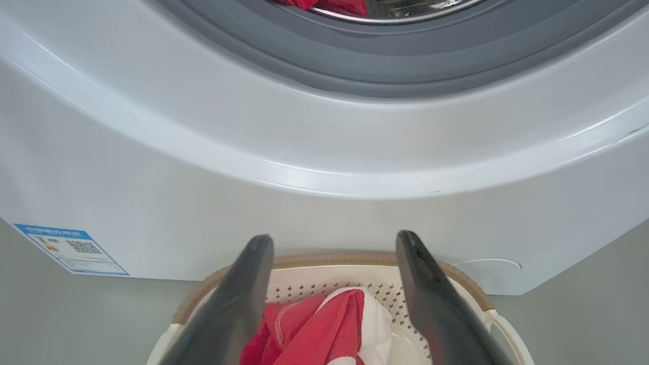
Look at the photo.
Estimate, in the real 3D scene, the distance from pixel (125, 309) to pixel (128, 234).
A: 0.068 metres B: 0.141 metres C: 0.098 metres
B

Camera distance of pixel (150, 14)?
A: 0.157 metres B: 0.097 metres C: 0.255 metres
A

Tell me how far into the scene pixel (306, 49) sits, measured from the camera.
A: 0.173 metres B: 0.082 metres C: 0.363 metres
A

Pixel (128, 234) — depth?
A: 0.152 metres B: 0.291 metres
B

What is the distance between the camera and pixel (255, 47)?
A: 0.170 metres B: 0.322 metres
A

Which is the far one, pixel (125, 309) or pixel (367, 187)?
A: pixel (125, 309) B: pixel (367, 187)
A

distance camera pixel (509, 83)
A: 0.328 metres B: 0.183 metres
B

